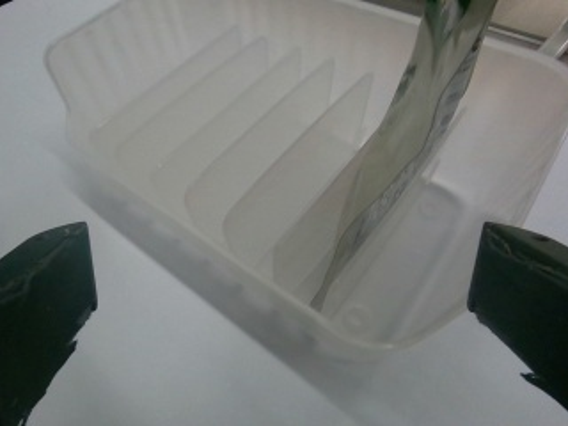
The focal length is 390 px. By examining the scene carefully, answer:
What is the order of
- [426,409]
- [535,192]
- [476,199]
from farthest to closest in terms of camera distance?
[476,199] > [426,409] > [535,192]

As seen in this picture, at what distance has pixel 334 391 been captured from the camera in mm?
185

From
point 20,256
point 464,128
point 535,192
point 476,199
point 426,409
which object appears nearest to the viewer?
point 20,256

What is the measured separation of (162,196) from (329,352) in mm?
113

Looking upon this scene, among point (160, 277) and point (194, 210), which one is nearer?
point (194, 210)

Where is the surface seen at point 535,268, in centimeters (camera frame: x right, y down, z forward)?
(4.5, 1.0, 7.4)

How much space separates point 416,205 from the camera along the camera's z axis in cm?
24.5

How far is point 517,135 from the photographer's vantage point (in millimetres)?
197

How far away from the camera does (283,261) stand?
0.171m

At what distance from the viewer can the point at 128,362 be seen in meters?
0.192

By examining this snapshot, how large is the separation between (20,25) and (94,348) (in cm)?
37.4

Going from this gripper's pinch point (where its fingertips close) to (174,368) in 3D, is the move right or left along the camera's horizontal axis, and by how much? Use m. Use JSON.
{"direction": "left", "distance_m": 0.053}

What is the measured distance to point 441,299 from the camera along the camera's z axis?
8.26 inches

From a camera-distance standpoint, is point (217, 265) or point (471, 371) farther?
point (217, 265)

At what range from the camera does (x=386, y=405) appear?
0.182 meters

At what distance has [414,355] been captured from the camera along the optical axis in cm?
19.4

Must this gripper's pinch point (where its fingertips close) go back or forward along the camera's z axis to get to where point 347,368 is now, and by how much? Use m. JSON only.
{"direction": "forward", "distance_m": 0.078}

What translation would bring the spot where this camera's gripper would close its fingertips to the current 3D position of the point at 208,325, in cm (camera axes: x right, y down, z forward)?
(-3.9, 5.4, 9.0)

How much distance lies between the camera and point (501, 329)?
83 mm

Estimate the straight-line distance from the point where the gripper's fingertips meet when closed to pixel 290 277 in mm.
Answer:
72

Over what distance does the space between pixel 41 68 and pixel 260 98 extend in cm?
24.5

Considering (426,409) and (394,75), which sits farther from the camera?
(394,75)

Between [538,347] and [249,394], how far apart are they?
0.140 metres

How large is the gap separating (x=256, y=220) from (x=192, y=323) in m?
0.066

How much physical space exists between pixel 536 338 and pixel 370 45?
0.187m

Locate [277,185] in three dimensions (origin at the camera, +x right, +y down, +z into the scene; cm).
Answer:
(-0.4, -1.4, 19.4)

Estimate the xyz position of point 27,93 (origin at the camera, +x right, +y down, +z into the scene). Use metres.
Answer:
(-0.226, -0.106, 0.318)
